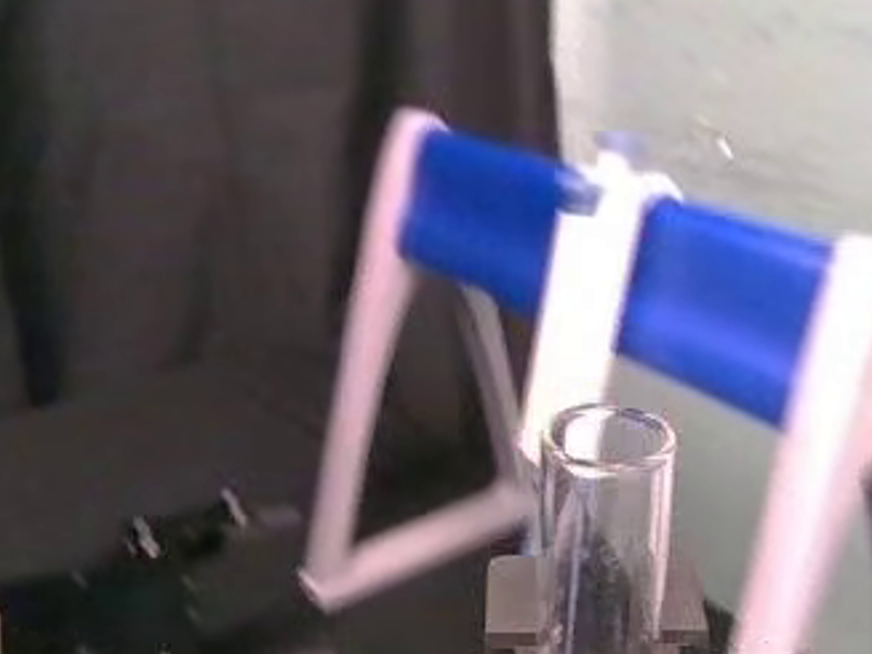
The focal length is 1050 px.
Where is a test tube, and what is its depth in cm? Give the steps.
Location: (604, 452)
Endpoints: (544, 603), (659, 607)
Apparent span = sqrt((659 - 544)^2 + (607 - 603)^2) = 115 px
Physical span ≈ 1.5 cm
Depth = focal length * physical span / apparent span = 1050 * 1.5 / 115 = 13.7 cm
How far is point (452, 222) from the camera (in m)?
0.528
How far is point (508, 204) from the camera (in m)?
0.498
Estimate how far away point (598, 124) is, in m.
0.986
